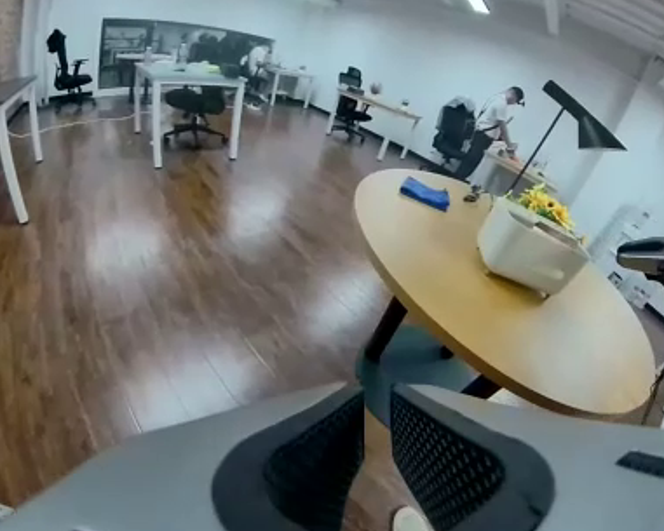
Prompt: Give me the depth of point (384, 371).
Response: 1.075 m

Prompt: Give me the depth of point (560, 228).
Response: 0.431 m

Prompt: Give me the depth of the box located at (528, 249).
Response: 0.385 m

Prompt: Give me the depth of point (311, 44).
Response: 4.309 m

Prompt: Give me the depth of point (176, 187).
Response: 1.736 m

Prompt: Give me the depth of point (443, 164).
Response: 3.264 m

